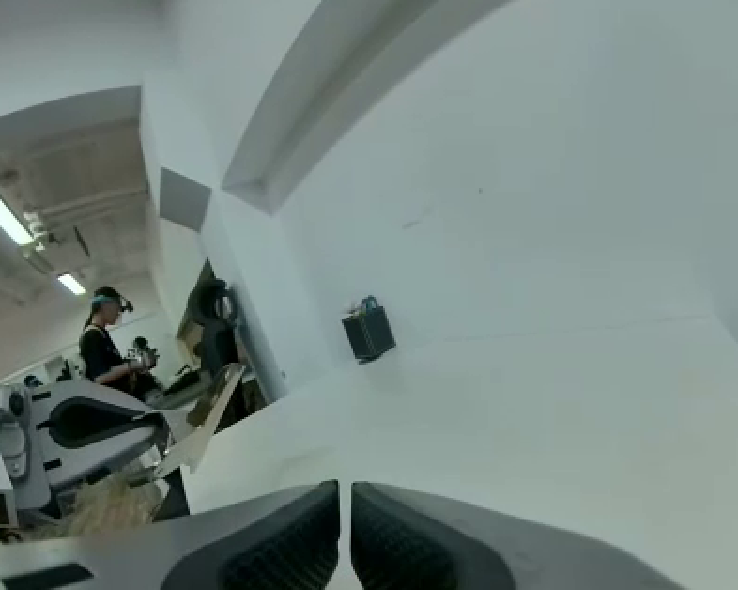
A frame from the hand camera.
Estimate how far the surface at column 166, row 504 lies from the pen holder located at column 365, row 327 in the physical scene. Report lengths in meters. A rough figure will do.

Around 1.09 m

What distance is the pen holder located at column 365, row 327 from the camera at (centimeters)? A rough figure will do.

Around 74 cm

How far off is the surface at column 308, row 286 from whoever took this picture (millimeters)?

Around 1050 mm

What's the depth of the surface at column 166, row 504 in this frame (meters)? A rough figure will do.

Around 0.78 m

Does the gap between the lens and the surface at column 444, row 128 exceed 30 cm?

Yes

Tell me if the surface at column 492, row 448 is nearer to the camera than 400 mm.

Yes

